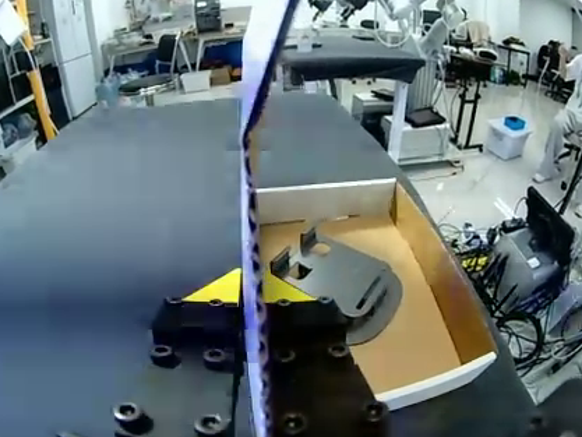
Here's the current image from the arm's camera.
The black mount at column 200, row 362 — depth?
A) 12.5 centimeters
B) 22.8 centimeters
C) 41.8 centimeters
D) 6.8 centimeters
D) 6.8 centimeters
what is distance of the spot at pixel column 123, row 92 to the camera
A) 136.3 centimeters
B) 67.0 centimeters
A) 136.3 centimeters
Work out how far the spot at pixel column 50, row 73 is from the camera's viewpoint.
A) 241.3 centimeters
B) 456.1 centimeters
A) 241.3 centimeters
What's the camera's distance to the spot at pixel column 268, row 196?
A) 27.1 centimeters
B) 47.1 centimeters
A) 27.1 centimeters
